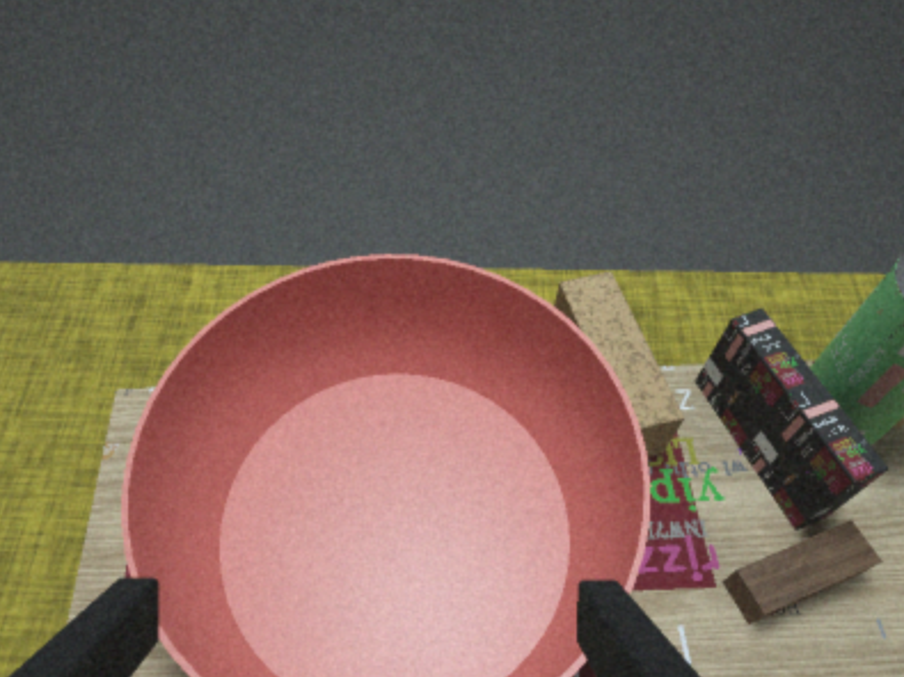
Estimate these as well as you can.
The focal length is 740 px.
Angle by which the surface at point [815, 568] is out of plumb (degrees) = 90
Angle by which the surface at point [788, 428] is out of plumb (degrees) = 0
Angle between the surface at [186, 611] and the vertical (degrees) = 11
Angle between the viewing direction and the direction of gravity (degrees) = 33
